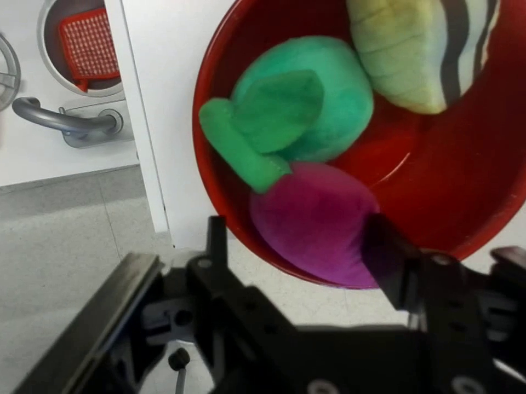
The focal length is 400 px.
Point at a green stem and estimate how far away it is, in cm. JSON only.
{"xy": [243, 145], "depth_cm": 16.6}
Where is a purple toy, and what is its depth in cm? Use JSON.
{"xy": [316, 216], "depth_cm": 16.3}
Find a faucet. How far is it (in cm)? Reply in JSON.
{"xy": [63, 121], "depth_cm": 46.0}
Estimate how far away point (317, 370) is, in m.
0.07
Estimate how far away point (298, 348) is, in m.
0.08
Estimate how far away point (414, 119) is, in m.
0.22
